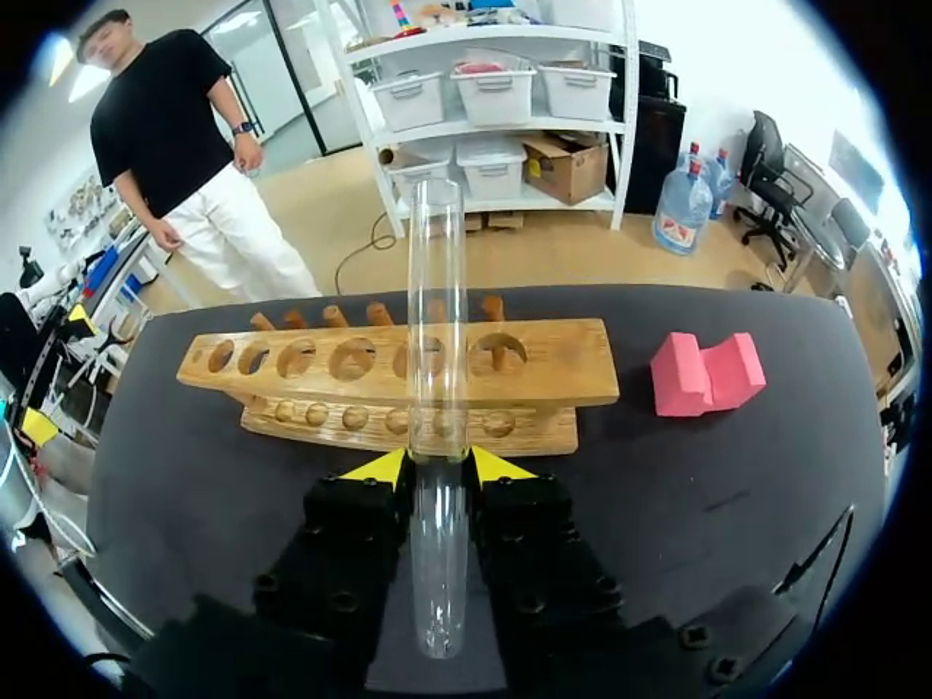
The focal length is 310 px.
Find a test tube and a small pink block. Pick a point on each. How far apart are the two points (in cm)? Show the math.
Test tube: pixel (439, 440), depth ≈ 10.0 cm
Small pink block: pixel (677, 370), depth ≈ 14.2 cm
Gap across the image ≈ 13.9 cm
Depth gap = 14.2 - 10.0 = 4.2 cm
Total distance = √(gap across the image² + depth gap²) = √(13.9² + 4.2²) = 14.5 cm
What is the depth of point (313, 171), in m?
2.575
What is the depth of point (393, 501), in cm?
7.7
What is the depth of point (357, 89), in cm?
88.5
